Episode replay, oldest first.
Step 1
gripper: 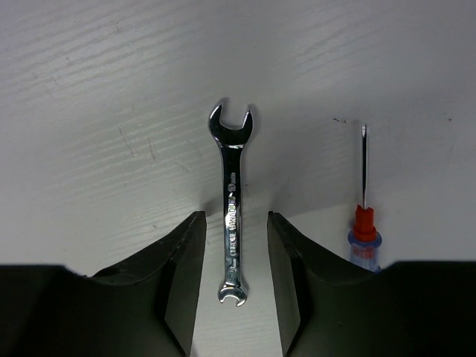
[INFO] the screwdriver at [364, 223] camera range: 0.14 meters
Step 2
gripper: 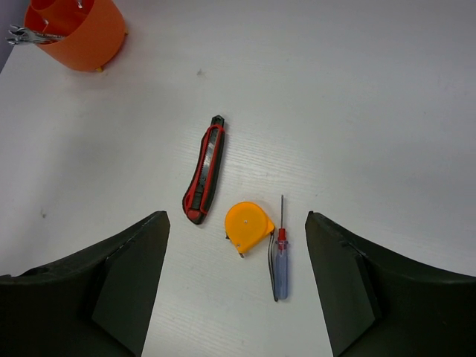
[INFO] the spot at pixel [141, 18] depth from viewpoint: 0.55 meters
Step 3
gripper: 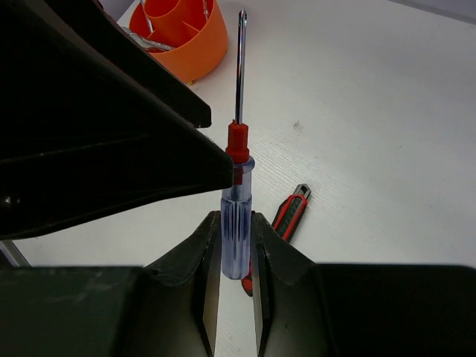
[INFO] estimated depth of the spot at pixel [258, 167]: 0.43 meters
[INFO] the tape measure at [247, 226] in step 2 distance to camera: 0.37 meters
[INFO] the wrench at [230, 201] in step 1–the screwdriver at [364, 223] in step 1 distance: 0.07 meters
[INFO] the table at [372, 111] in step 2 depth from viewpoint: 0.38 meters
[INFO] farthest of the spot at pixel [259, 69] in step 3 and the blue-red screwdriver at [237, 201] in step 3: the spot at pixel [259, 69] in step 3
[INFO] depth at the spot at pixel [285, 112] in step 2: 0.42 meters
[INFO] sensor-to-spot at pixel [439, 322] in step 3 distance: 0.03 meters
